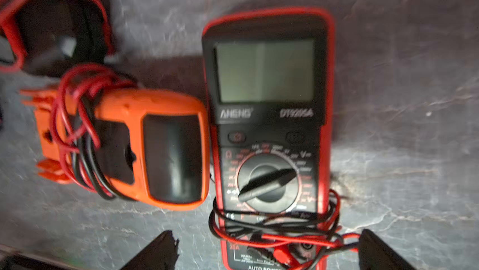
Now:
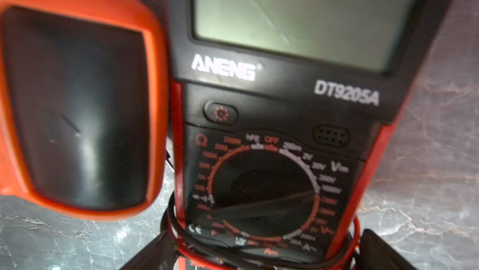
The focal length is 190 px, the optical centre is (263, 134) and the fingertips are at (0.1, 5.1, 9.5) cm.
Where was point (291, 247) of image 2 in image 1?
[293, 217]
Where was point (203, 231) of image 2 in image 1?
[235, 217]
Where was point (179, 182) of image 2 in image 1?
[219, 185]
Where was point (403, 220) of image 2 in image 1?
[385, 210]
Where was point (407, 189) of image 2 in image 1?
[380, 184]
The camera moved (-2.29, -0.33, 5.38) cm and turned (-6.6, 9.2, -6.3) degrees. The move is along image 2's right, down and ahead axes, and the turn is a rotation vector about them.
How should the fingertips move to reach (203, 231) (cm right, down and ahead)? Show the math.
Same point in image 1: (235, 217)
Lens distortion: small
Without the rotation = (235, 217) rotated by (6.6, -9.2, 6.3) degrees = (197, 190)
Parallax in y = 190 - 231 = -41 px
Pixels from centre = 190 - 134 = 56 px
Depth = (focal length · move down - pixels from centre · move ahead) / parallax = (190 · (-0.33) - 56 · 5.38) / (-41) = (-62.7 - 301.28) / (-41) = -363.98 / (-41) = 8.9 cm
Right of the camera ≈ -2.8 cm
Down from the camera ≈ 4.2 cm
From the fingertips = (right, down, depth) - fingertips = (-2.8, 4.2, 8.9) - (0.1, 5.1, 9.5) = (-2.9, -0.9, -0.6) cm
If I closed now, would that point be between the fingertips? maybe
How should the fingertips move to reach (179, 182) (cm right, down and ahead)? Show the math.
Same point in image 1: (219, 185)
Lens distortion: small, but non-square pixels can throw off triangulation
Depth ≈ 7.7 cm
Right of the camera = (x - centre x) · depth / focal length = (179 - 263) · 7.7 / 190 = -3.4 cm
Down from the camera = (y - centre y) · depth / focal length = (182 - 134) · 7.7 / 190 = 1.9 cm
From the fingertips = (right, down, depth) - fingertips = (-3.4, 1.9, 7.7) - (0.1, 5.1, 9.5) = (-3.5, -3.2, -1.8) cm
If I closed now, would that point be between the fingertips? no
